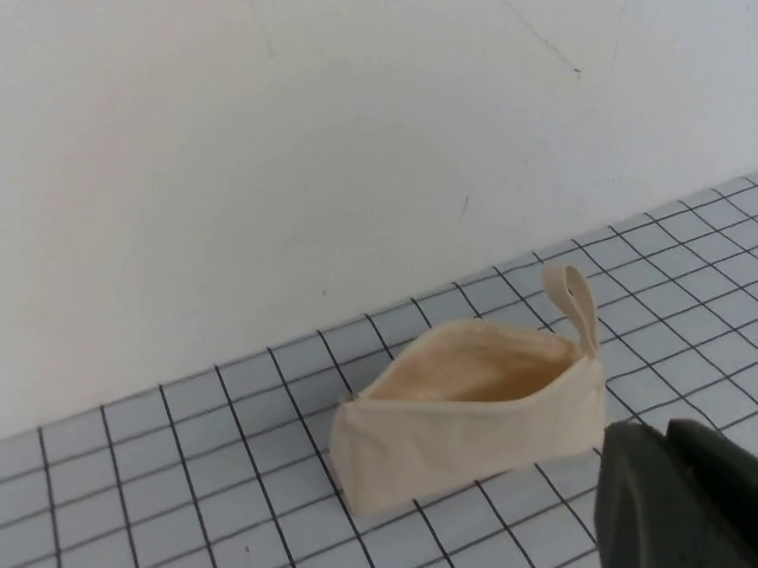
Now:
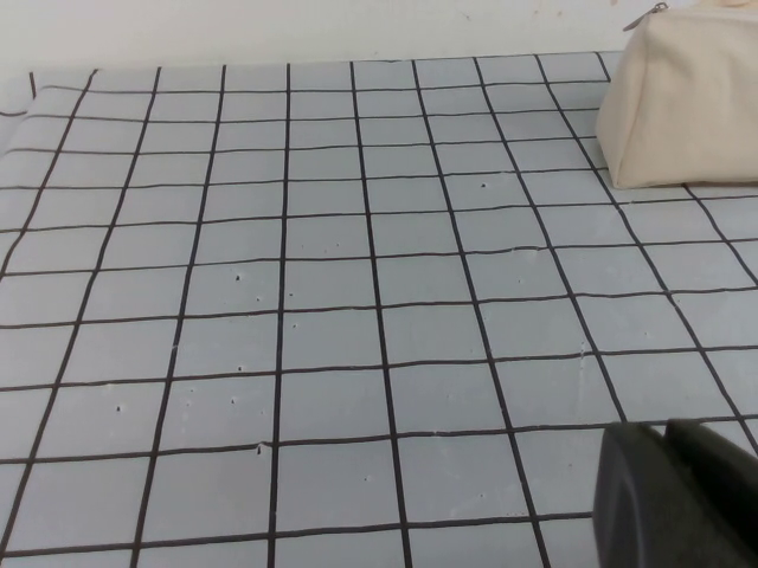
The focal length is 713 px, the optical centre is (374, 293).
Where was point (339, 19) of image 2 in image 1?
[79, 377]
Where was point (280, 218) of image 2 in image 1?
out of view
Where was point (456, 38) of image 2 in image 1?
[195, 355]
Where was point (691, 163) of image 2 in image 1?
[407, 495]
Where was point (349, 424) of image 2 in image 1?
out of view
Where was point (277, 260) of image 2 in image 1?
out of view
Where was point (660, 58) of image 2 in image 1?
[360, 440]
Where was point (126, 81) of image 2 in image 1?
out of view
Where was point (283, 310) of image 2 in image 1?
out of view
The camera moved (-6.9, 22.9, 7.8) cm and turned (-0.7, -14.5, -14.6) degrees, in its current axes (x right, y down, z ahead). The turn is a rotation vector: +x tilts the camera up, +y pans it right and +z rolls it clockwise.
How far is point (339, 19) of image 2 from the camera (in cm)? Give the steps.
In image 1: (79, 377)
Lens distortion: small
Without the rotation = (79, 377) rotated by (0.7, 14.5, 14.6) degrees = (263, 313)
Parallax in y = 313 - 19 = 294 px
Pixels from centre = 313 - 293 = 20 px
Depth = (focal length * move down - pixels from centre * move ahead) / parallax = (713 * 22.9 - 20 * 7.8) / 294 = (16327.7 - 156) / 294 = 16171.7 / 294 = 55.0 cm
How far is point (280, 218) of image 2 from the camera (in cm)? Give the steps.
In image 1: out of view, so can't triangulate
Estimated depth ≈ 41.7 cm
